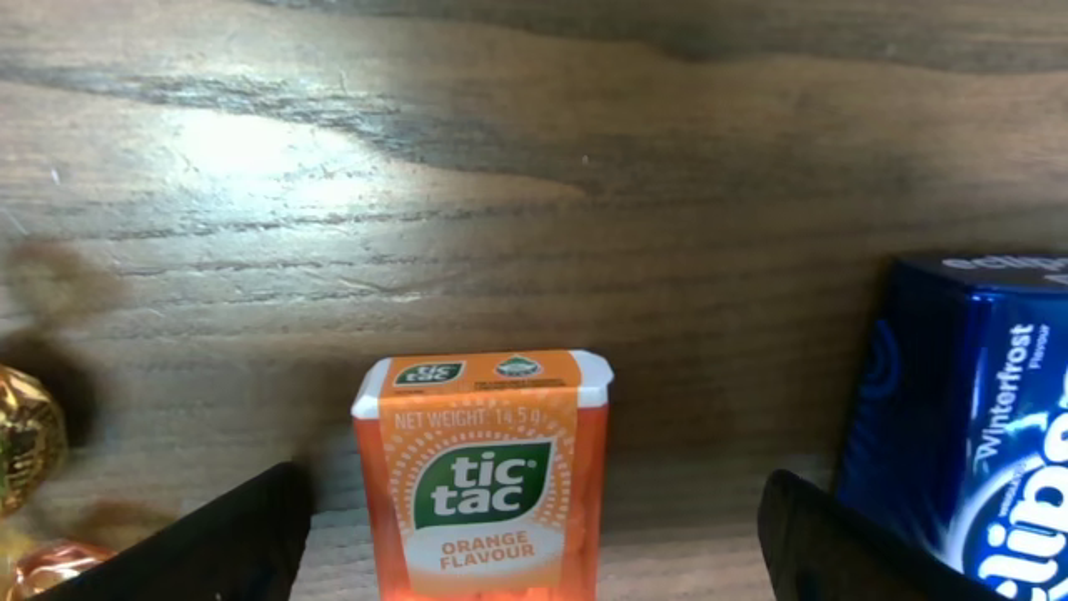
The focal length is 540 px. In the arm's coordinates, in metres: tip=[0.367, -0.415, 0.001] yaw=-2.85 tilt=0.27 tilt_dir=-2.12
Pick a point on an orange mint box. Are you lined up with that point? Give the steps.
Orange mint box: at (486, 486)
Spot straight below the gripper: (523, 502)
Error right in the image ≈ -0.007 m
Error up in the image ≈ 0.011 m
Image right, in the arm's axes = (cos(yaw), sin(yaw)) = (cos(-2.85), sin(-2.85)) = (-0.958, -0.287)
Image up, in the arm's axes = (-sin(yaw), cos(yaw)) = (0.287, -0.958)
Move = error right * image right + error up * image up = -0.007 * (-0.958, -0.287) + 0.011 * (0.287, -0.958) = (0.010, -0.009) m
Target = tip + move = (0.367, -0.415) + (0.010, -0.009) = (0.377, -0.424) m
Length of the move = sqrt(0.010^2 + (-0.009)^2) = 0.013 m
Lined up (within 0.02 m)? 0.013 < 0.02, so yes
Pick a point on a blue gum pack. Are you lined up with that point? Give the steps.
Blue gum pack: at (985, 436)
Spot straight below the gripper: (523, 502)
Error right in the image ≈ 0.066 m
Error up in the image ≈ 0.020 m
Image right, in the arm's axes = (cos(yaw), sin(yaw)) = (cos(-2.85), sin(-2.85)) = (-0.958, -0.287)
Image up, in the arm's axes = (-sin(yaw), cos(yaw)) = (0.287, -0.958)
Move = error right * image right + error up * image up = 0.066 * (-0.958, -0.287) + 0.020 * (0.287, -0.958) = (-0.057, -0.038) m
Target = tip + move = (0.367, -0.415) + (-0.057, -0.038) = (0.310, -0.453) m
Length of the move = sqrt((-0.057)^2 + (-0.038)^2) = 0.069 m
Lined up (within 0.02 m)? 0.069 >= 0.02, so no
